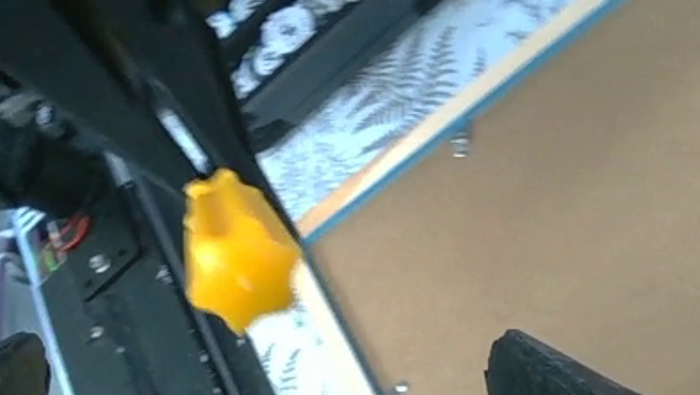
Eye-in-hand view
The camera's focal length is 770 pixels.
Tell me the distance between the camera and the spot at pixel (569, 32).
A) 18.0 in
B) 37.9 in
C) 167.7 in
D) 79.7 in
A
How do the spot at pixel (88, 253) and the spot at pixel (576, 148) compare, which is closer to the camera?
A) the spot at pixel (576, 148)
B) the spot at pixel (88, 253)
A
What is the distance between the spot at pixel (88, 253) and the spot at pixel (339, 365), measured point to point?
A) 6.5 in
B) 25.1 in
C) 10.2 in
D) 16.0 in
C
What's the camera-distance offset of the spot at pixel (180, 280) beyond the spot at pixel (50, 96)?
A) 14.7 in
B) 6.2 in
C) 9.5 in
A
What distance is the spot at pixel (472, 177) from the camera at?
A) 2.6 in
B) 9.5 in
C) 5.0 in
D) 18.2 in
D
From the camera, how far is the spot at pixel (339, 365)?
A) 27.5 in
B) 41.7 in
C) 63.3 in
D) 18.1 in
D
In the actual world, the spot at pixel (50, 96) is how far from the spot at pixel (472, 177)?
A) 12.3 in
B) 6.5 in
A
